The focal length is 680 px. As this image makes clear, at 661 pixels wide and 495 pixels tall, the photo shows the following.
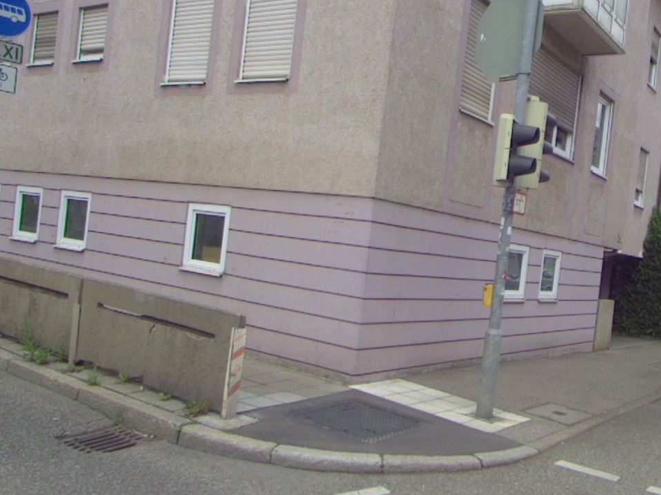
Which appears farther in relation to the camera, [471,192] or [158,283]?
[158,283]

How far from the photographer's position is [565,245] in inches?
418

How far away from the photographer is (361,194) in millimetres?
6981

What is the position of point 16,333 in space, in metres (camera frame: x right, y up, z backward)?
(-3.11, -0.84, -7.50)

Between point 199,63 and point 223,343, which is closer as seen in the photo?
point 223,343

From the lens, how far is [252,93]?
8051mm

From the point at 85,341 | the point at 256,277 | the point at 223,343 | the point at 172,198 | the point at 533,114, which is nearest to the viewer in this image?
the point at 223,343

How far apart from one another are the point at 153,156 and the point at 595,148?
706 centimetres

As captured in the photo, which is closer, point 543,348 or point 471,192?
point 471,192

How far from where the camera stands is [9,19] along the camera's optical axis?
8834mm

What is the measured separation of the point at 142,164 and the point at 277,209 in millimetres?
2510

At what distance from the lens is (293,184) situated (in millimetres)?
7600

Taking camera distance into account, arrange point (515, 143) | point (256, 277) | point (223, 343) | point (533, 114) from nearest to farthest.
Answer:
point (223, 343)
point (515, 143)
point (533, 114)
point (256, 277)

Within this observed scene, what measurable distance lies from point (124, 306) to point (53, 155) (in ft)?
17.1

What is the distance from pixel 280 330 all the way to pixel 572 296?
5768 mm

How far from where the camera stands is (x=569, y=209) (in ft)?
34.6

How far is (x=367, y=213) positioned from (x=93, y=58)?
5534 millimetres

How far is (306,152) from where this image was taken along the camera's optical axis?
749 cm

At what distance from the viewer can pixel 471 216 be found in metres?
8.29

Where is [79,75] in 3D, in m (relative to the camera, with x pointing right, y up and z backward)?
(-3.47, 2.33, -10.47)

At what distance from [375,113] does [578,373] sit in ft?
16.8

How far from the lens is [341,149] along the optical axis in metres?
7.16

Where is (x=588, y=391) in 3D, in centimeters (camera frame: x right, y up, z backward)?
(328, -177, -828)
